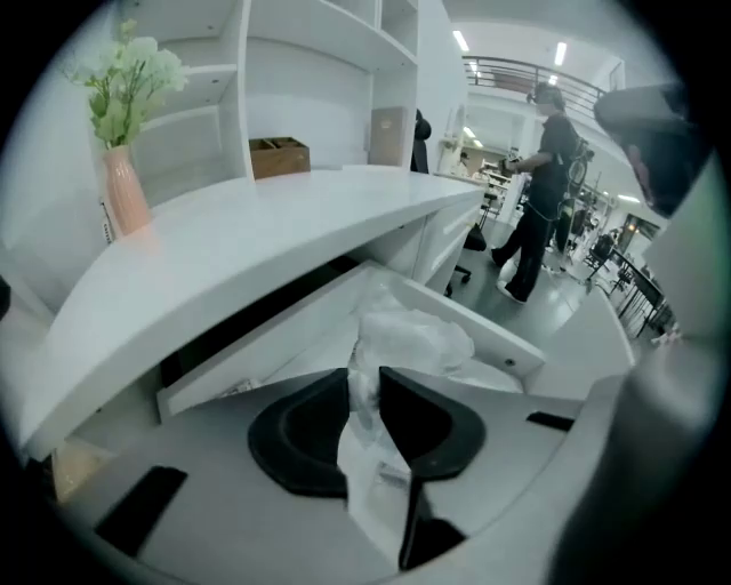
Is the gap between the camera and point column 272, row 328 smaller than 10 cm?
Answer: No.
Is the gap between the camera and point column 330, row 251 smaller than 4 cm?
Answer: No.
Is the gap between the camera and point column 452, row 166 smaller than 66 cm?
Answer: No.
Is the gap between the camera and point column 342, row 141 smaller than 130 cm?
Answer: Yes.
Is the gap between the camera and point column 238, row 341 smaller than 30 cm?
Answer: Yes.
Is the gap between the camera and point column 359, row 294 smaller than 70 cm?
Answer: Yes.
